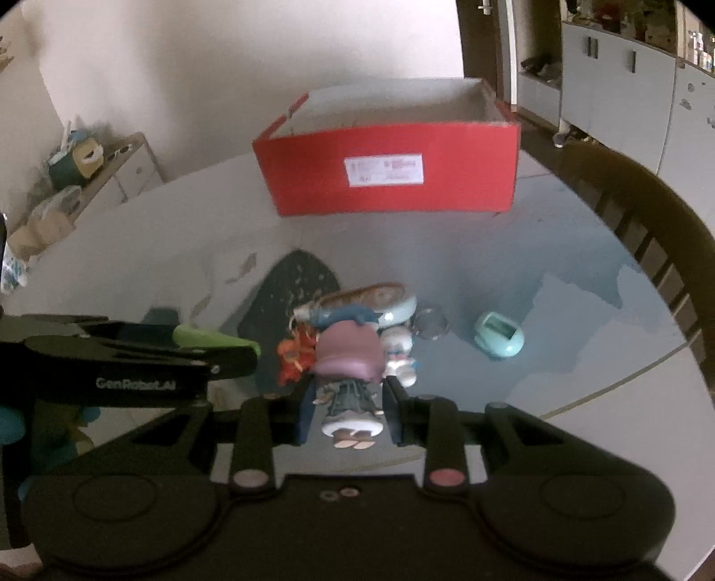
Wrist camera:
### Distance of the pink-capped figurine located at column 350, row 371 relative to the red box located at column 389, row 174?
23.7 cm.

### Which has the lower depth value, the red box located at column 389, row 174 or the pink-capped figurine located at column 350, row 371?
The pink-capped figurine.

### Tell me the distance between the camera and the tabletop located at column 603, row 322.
21.6 cm.

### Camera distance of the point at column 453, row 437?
7.8 cm.

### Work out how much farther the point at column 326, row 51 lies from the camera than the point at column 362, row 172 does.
58.3 cm.

